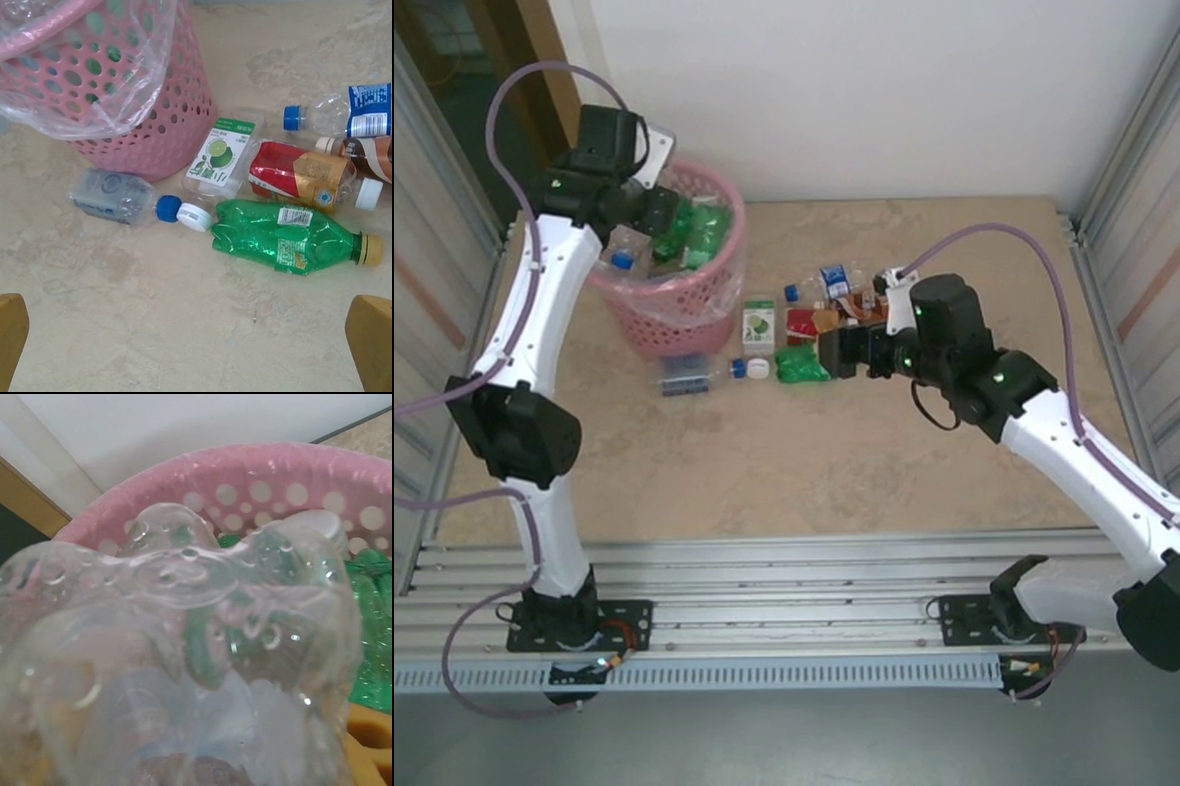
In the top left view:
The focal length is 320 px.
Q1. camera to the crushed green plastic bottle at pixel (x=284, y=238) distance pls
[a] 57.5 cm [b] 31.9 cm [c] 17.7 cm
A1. [b] 31.9 cm

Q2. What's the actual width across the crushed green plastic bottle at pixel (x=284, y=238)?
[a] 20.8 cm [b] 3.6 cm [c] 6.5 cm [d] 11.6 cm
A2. [c] 6.5 cm

